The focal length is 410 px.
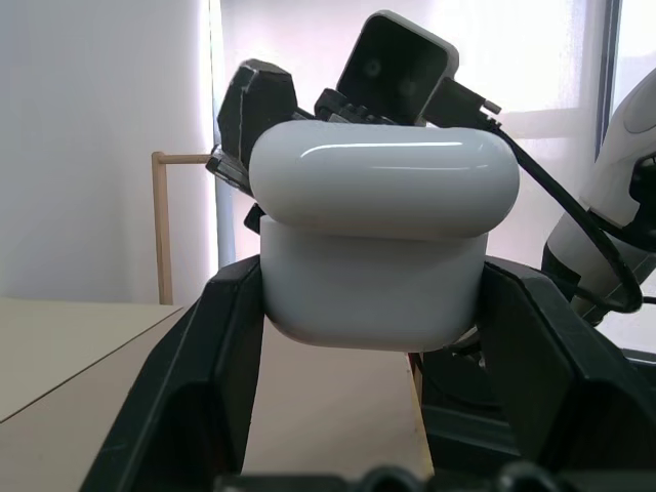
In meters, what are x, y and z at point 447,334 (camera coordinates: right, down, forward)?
(0.026, 0.019, 0.087)

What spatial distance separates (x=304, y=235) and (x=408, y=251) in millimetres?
22

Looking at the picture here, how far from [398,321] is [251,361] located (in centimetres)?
3.2

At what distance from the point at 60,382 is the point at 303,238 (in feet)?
1.653

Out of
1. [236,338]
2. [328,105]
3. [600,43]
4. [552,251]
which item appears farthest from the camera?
[600,43]

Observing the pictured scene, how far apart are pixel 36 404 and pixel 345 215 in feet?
1.579

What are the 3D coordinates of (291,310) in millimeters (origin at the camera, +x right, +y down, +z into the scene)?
(-8, 14, 90)

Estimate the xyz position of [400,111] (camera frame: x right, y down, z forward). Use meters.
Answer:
(0.032, -0.060, 0.178)

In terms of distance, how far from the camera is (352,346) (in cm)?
9.2

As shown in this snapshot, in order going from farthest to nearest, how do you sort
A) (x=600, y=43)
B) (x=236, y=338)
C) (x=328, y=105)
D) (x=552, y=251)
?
(x=600, y=43) > (x=552, y=251) > (x=328, y=105) > (x=236, y=338)

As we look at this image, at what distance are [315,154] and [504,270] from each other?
4.5 centimetres

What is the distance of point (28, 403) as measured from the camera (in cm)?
41.1

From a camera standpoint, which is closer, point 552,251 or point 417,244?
point 417,244

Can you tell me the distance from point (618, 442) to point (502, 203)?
0.043 metres

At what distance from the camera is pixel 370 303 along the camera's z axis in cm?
8.8

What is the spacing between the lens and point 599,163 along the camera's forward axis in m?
0.254

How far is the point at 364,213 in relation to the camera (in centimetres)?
7.5

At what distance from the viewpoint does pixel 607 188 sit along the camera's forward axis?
0.802 feet

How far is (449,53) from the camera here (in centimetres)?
16.8

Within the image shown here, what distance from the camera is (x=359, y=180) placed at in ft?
0.239

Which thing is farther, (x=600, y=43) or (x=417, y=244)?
(x=600, y=43)

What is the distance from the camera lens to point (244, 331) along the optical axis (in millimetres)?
76
